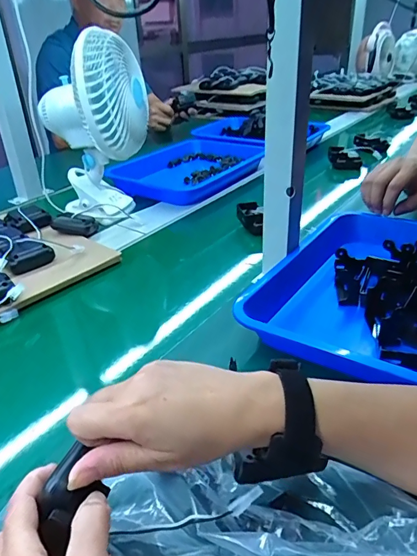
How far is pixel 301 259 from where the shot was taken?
2.628 ft

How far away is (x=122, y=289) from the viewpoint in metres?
1.02

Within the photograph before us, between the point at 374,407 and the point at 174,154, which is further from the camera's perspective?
the point at 174,154

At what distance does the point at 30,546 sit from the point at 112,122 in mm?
633

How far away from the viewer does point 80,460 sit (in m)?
0.27

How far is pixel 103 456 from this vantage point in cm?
27.5

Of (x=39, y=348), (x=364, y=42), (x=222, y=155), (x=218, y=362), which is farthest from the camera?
(x=364, y=42)

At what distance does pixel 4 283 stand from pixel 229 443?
434 millimetres

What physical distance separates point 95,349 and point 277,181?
72.4 cm

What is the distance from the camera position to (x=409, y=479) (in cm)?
30.5

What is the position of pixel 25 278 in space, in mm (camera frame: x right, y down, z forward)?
(-281, 0, 663)

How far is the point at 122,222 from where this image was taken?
82.9 cm

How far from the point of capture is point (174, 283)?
105.6 cm

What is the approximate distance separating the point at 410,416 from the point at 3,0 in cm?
282.5

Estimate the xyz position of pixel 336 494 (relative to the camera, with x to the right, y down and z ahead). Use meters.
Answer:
(0.099, 0.168, 0.335)

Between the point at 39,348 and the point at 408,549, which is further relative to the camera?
the point at 39,348

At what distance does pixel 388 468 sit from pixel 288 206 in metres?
0.36

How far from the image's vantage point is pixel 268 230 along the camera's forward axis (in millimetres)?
626

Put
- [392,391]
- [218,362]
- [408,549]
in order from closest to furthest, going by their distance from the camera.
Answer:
[408,549] < [392,391] < [218,362]

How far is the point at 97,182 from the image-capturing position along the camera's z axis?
87.5 centimetres

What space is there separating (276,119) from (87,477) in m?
0.46

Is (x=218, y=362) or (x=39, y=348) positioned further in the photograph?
(x=39, y=348)

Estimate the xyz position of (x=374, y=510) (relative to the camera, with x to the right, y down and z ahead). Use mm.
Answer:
(119, 166, 309)
